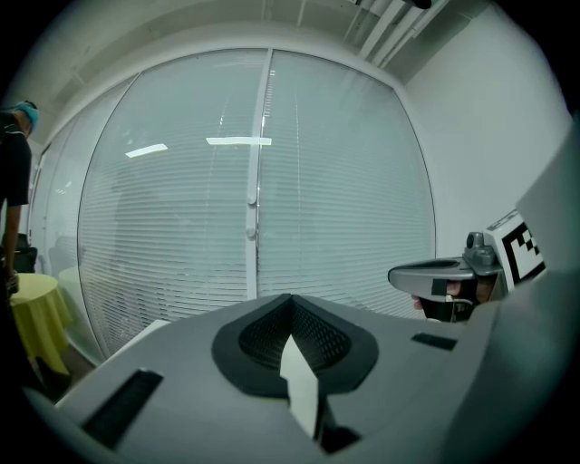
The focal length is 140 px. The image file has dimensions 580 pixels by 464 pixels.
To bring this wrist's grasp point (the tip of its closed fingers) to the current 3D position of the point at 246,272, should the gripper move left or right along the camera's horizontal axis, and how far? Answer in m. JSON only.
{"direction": "left", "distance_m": 0.152}

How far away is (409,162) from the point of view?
61.6 centimetres

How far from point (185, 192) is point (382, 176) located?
0.83 metres

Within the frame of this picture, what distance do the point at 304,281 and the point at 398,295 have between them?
1.722 ft

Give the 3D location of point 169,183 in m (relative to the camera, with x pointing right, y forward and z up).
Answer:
(-0.434, 0.379, 0.169)

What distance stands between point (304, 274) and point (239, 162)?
0.45m

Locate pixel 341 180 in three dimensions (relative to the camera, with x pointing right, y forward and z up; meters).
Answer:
(0.201, 0.506, 0.198)

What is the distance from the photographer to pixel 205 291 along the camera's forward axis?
391mm

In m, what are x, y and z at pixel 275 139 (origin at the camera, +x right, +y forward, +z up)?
(-0.059, 0.462, 0.349)

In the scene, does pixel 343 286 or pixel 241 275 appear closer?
pixel 241 275

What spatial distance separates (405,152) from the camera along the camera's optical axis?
0.62 meters

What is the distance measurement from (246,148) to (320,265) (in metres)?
0.50

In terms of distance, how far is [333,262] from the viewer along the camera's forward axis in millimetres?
482

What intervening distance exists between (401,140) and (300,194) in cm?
80.6

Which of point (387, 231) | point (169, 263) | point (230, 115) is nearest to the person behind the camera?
point (169, 263)

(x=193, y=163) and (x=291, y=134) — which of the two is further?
(x=291, y=134)

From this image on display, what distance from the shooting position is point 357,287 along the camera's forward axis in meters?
0.50

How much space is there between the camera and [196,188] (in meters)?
0.40

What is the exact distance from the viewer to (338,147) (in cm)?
51.4

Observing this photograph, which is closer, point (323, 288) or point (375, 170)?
point (323, 288)

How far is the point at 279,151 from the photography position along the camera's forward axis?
0.46 metres

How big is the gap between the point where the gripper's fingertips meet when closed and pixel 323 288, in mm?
412

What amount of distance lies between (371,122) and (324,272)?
0.82 m

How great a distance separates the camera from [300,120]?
1.599 feet

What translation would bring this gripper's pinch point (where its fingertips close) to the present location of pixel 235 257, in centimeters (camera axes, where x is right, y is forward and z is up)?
(-18.5, 30.6, -3.4)

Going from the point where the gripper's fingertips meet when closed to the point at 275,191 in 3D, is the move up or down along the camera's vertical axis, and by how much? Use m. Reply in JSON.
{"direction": "up", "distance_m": 0.187}

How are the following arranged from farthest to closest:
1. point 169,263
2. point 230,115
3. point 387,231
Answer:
point 387,231 → point 230,115 → point 169,263
